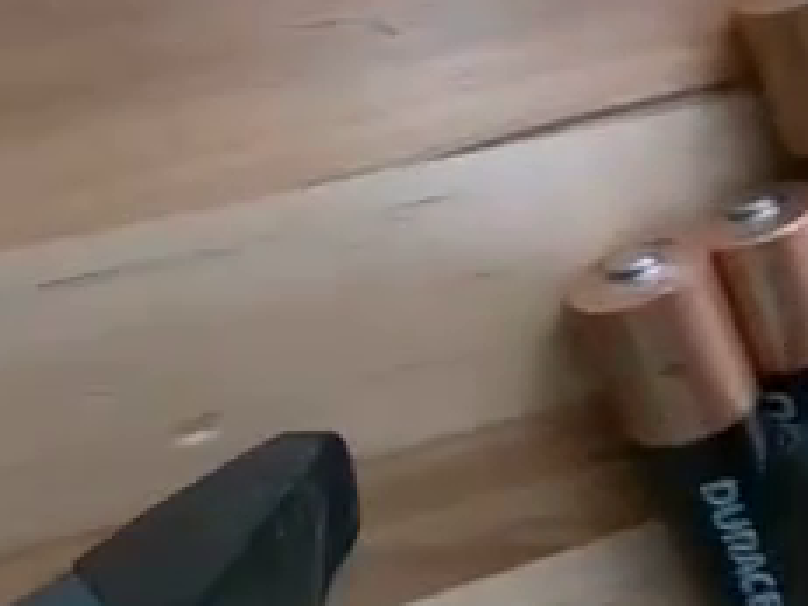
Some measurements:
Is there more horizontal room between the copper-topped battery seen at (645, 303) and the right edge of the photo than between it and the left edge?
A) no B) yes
A) no
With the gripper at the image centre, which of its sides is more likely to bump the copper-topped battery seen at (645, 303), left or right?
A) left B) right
B) right
